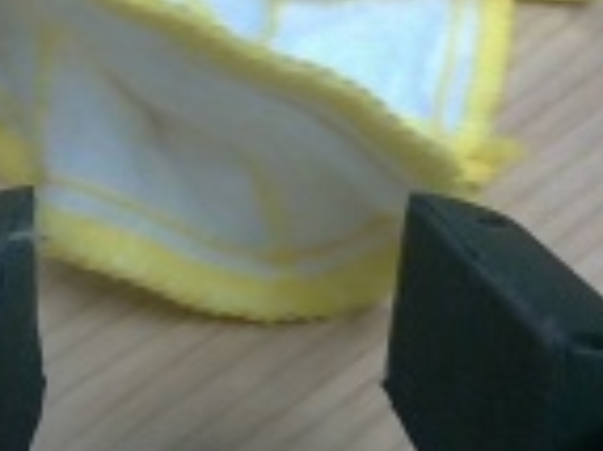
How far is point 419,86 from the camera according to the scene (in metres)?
0.171

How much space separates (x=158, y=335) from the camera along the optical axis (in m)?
0.142

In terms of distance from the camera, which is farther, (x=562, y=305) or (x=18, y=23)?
(x=18, y=23)

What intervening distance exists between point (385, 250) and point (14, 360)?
0.239 ft

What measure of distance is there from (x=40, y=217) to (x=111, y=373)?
1.04 inches

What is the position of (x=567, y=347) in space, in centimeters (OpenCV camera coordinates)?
(2.0, 1.0, 7.7)

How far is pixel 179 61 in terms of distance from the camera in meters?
0.127

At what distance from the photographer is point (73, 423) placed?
132 millimetres

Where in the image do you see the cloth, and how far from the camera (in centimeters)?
(191,128), 13.6 centimeters

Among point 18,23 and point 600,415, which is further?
point 18,23

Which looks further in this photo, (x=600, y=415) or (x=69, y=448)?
(x=69, y=448)

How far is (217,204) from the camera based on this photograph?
142 millimetres

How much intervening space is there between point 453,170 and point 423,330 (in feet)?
0.093

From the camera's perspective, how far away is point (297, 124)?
5.17 inches

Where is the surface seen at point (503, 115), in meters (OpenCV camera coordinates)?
(0.036, -0.020, 0.178)

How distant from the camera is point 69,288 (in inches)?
5.67

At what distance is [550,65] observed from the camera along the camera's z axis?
0.187 m

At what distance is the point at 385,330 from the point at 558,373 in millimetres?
73
